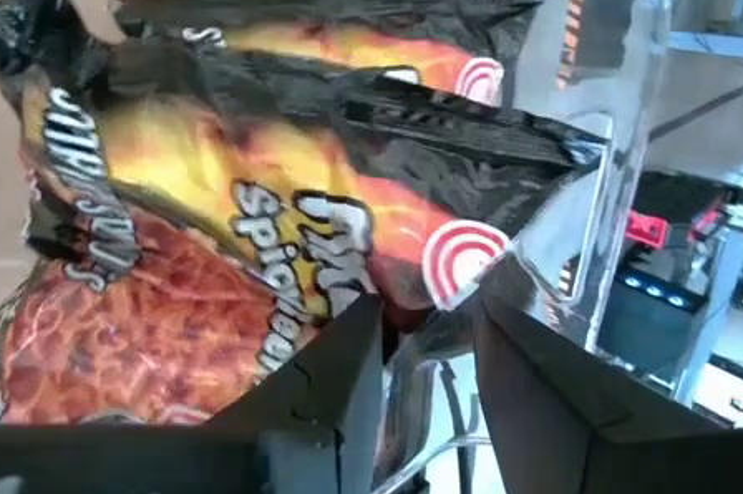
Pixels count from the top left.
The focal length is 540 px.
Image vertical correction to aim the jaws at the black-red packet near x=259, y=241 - Up
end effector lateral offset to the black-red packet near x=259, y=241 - Left 3.5 cm
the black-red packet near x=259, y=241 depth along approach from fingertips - 0.5 cm
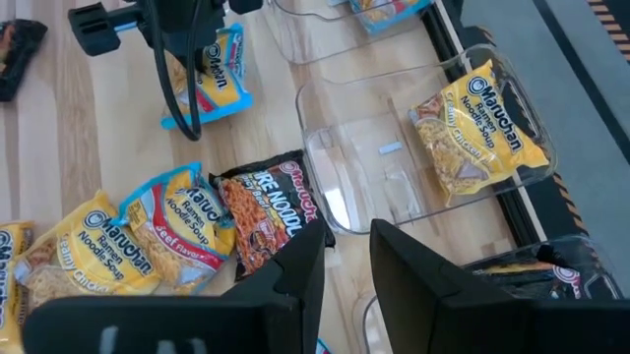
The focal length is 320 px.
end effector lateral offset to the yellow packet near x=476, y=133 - Right 18.1 cm
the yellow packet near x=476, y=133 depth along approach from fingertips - 28.7 cm
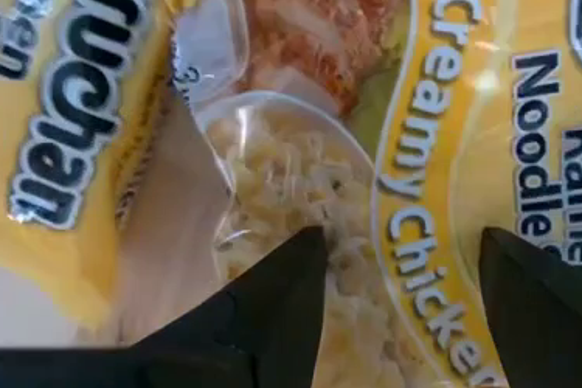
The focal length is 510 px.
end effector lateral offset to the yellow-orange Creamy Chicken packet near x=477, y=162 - Right 1.4 cm
